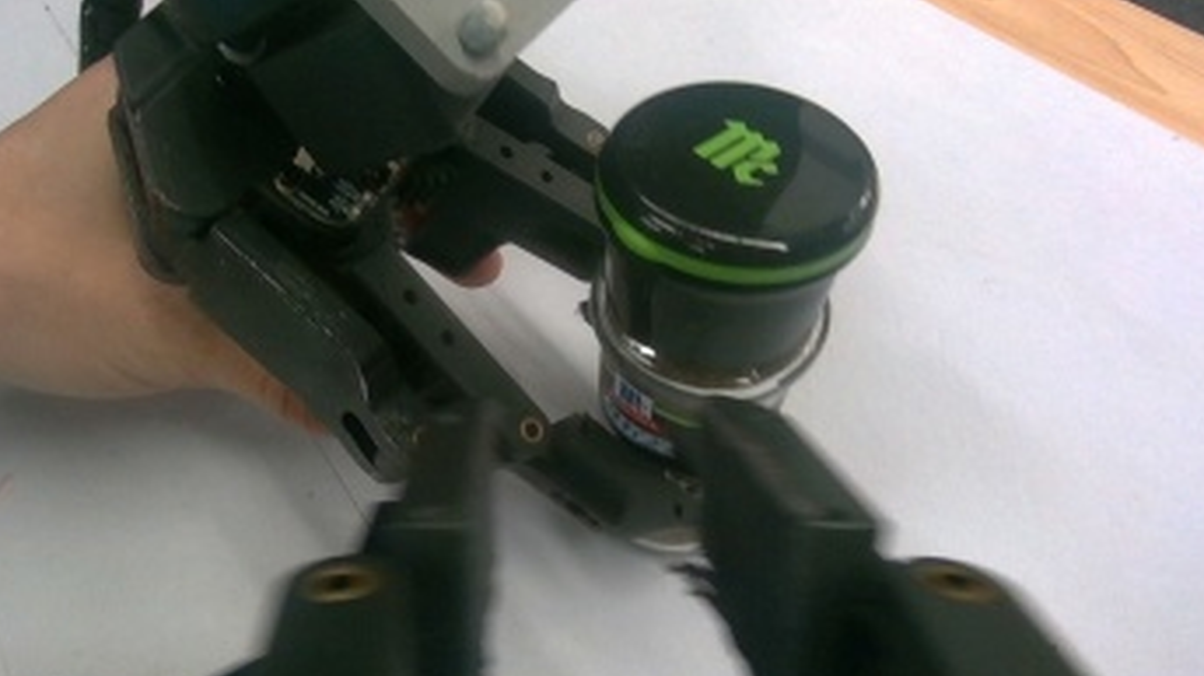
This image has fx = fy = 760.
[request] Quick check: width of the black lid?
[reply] 38 mm
